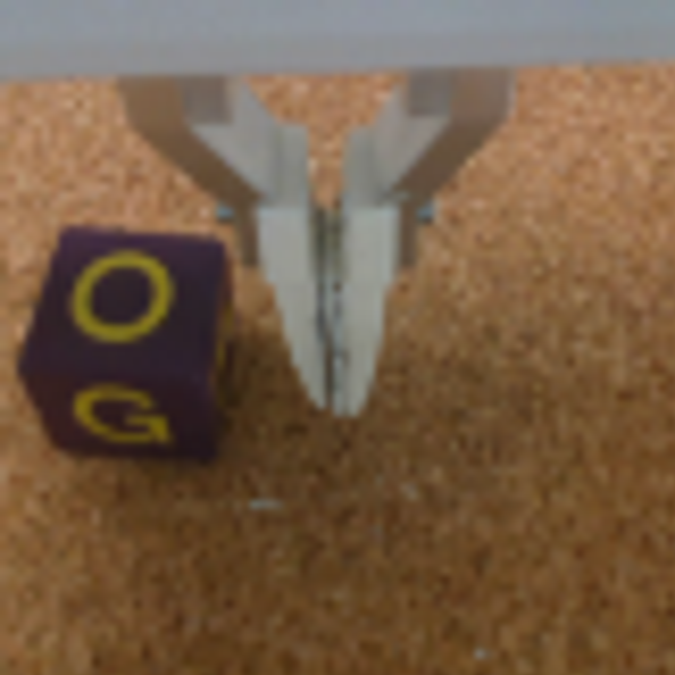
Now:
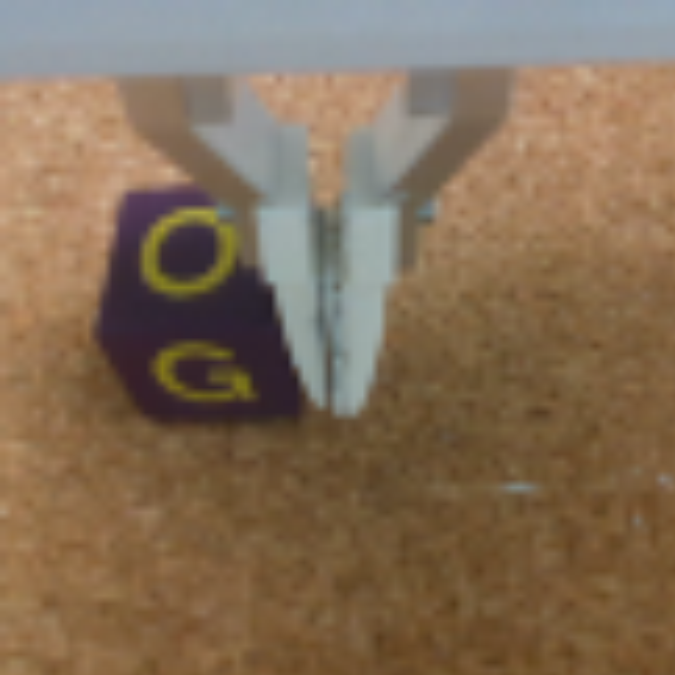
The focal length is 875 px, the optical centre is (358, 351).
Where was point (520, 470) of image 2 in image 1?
[270, 483]
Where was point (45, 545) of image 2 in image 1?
out of view
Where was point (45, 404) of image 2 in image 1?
out of view
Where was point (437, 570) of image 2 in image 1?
[172, 585]
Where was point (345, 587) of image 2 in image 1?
[76, 606]
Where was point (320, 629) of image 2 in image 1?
[44, 649]
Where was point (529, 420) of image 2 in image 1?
[285, 433]
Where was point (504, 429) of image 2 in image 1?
[259, 442]
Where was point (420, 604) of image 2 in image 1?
[150, 619]
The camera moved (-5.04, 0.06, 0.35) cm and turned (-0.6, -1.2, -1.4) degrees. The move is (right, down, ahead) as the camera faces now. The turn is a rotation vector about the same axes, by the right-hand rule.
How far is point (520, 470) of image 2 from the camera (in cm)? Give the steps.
Same point in image 1: (270, 483)
Lens distortion: small
With the camera's turn undone = (270, 483) rotated by (0.6, 1.2, 1.4) degrees = (286, 471)
Disparity in x = 286 - 520 = -234 px
Pixels from centre = 286 - 358 = -72 px
Depth = (focal length * move right - pixels from centre * move ahead) / disparity = (875 * (-5.04) - (-72) * 0.35) / (-234) = (-4410 - (-25.2)) / (-234) = -4384.8 / (-234) = 18.7 cm
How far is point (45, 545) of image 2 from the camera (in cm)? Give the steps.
Same point in image 1: out of view, so can't triangulate
Estimated depth: about 17.5 cm
